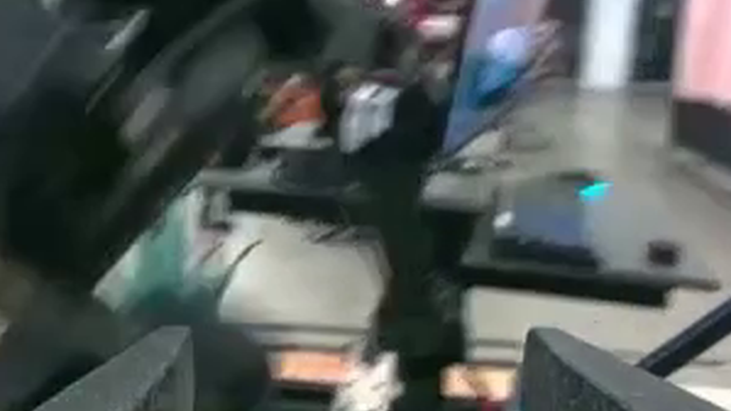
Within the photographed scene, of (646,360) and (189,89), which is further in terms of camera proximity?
(646,360)

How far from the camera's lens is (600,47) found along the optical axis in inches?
208.50

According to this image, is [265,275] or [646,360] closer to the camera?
[646,360]

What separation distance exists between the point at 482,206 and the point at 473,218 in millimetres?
25

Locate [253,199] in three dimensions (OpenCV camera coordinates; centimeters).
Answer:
(-18.9, -1.0, 130.3)

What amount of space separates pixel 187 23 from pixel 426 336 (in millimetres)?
550

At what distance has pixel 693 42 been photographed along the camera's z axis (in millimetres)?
5186

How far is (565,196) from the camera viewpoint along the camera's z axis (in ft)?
4.936

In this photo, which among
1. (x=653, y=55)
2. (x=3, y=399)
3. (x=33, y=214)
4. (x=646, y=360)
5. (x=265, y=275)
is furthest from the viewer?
(x=653, y=55)

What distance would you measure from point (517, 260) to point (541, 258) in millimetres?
36

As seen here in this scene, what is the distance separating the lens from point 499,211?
4.389 feet

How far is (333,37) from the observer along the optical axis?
1.052 feet

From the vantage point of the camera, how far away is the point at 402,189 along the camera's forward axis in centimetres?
60.1

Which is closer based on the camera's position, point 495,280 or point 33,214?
point 33,214

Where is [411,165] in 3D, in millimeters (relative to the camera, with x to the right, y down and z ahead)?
(32, -29, 576)

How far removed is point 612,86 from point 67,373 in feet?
17.924

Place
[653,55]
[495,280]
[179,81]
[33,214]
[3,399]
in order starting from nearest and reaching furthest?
[3,399] < [33,214] < [179,81] < [495,280] < [653,55]

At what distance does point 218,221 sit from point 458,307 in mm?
670

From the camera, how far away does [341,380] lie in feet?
2.901

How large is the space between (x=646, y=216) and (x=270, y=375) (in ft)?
4.369

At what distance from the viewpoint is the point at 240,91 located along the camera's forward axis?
0.874 ft

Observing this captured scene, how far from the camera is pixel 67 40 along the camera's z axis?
0.607ft

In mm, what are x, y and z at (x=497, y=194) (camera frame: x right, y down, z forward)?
(230, -19, 1441)
